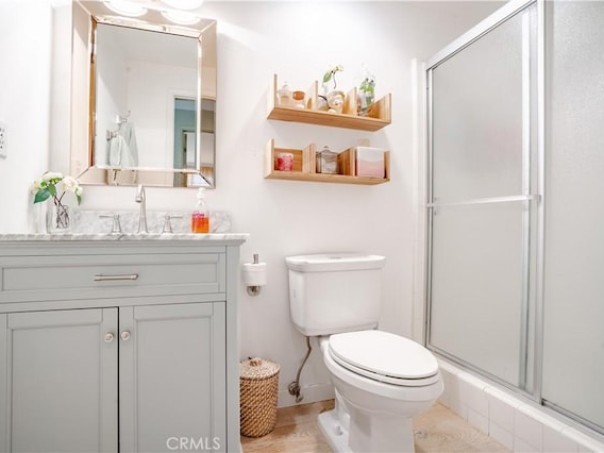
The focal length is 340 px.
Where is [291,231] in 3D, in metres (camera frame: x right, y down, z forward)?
(-0.05, 0.02, 1.73)

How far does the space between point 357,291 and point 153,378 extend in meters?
0.91

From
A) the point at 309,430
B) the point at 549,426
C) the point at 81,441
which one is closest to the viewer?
the point at 81,441

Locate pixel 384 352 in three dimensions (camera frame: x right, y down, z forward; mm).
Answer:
(293, 451, 1217)

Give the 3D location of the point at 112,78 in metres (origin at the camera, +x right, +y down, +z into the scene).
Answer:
(-0.87, -0.68, 1.52)

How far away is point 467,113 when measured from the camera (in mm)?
1725

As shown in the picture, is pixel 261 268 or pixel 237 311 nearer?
pixel 237 311

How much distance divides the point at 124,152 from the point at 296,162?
81 centimetres

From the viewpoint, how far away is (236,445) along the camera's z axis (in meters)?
1.14

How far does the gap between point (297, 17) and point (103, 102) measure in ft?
3.48

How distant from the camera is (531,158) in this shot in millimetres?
1395

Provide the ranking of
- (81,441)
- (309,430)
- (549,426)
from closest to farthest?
(81,441) → (549,426) → (309,430)

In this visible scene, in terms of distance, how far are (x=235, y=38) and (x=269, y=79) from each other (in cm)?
25

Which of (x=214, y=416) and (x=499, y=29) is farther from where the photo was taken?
(x=499, y=29)

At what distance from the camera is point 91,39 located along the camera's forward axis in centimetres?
149

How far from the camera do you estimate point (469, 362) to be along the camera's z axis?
65.9 inches

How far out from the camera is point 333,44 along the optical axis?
1.84 metres

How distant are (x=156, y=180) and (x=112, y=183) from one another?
189 mm

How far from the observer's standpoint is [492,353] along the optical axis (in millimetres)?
1550

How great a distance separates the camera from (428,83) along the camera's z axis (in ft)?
6.48

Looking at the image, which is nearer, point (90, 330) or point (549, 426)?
point (90, 330)

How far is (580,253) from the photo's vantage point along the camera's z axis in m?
1.22

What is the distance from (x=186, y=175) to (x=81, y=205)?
466 millimetres
